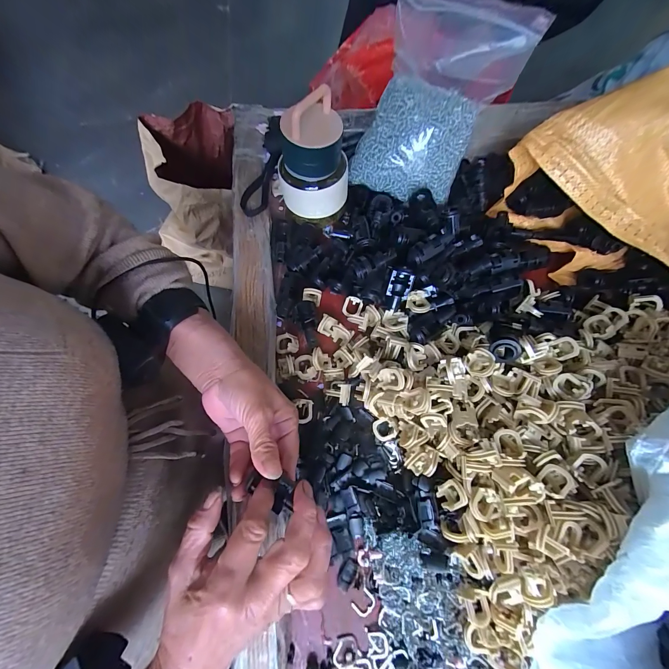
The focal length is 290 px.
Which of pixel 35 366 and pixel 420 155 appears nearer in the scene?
pixel 35 366

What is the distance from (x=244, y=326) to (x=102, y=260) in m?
0.137

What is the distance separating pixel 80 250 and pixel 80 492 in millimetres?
185

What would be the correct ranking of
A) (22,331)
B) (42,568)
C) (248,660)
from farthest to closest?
(248,660) → (22,331) → (42,568)

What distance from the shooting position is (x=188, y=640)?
177mm

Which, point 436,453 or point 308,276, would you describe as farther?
point 308,276

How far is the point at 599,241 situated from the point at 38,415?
1.757ft

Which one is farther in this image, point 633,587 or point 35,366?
point 633,587

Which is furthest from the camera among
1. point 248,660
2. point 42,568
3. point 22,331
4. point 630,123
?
point 630,123

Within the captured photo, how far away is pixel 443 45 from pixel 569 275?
305 millimetres

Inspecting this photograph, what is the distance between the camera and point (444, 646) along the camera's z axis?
0.248m

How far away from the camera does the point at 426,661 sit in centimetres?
24.8

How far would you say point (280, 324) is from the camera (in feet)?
1.119

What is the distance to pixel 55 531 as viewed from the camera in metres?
0.149

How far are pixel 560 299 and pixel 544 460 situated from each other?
0.633 ft

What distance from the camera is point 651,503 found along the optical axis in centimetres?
19.8

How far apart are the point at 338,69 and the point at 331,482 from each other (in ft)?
2.448

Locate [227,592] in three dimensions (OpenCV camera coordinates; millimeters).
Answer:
(-63, 153, 172)

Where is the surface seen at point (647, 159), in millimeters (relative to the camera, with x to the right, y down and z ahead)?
(319, -179, 297)

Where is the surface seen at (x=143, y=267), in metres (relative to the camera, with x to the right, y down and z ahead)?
(-0.175, -0.061, 0.266)

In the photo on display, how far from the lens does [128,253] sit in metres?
0.265

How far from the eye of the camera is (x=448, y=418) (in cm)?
28.0

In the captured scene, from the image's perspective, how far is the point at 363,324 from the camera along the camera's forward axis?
1.086 ft
